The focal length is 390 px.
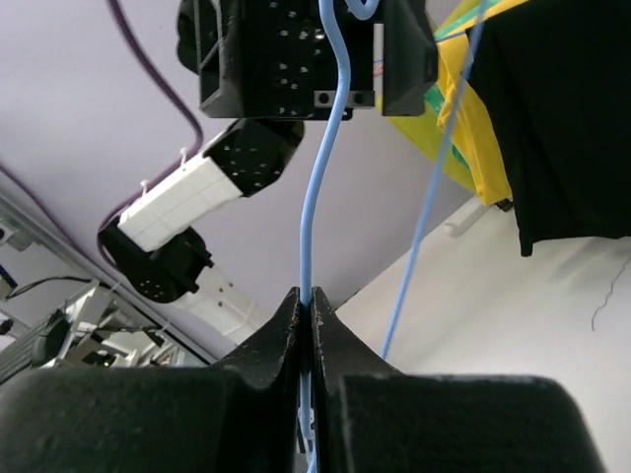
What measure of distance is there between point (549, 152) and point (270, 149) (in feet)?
1.09

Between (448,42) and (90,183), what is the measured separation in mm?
668

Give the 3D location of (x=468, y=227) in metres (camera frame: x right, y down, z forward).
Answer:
(0.305, -0.025, 0.766)

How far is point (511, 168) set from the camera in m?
0.47

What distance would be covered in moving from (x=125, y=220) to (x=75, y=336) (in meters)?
0.51

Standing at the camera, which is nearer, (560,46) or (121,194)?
(560,46)

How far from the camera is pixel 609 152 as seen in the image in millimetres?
410

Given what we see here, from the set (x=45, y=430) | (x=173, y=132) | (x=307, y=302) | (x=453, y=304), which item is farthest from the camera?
(x=173, y=132)

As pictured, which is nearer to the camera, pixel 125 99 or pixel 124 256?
pixel 124 256

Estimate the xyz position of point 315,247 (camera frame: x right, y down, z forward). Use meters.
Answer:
(0.002, 0.018, 0.882)

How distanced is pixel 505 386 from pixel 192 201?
1.276 feet

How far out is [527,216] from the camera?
49.0 centimetres

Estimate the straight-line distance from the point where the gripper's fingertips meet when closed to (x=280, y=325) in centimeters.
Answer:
4.8

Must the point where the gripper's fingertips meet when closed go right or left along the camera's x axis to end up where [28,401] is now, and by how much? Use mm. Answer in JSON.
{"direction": "left", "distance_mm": 20}

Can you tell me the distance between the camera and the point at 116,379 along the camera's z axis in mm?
33

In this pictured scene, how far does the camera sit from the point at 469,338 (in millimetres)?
580

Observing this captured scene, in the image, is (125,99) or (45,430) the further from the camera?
(125,99)

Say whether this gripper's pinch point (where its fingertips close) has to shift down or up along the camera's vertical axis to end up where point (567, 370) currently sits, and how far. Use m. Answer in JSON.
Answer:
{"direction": "down", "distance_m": 0.136}

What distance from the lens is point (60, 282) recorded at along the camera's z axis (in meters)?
0.80

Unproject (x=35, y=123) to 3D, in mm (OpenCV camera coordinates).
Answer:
(-503, -209, 685)

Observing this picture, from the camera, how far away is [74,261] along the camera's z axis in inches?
30.10

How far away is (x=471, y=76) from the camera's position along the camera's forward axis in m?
0.44

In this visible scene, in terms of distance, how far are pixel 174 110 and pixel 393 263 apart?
553 millimetres

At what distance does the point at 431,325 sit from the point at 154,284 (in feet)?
1.45

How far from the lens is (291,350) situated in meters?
0.09

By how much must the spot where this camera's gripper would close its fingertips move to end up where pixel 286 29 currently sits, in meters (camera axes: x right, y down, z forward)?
(-0.012, -0.132, 0.055)

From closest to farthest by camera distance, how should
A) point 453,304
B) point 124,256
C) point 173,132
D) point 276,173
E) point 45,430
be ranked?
1. point 45,430
2. point 276,173
3. point 124,256
4. point 453,304
5. point 173,132
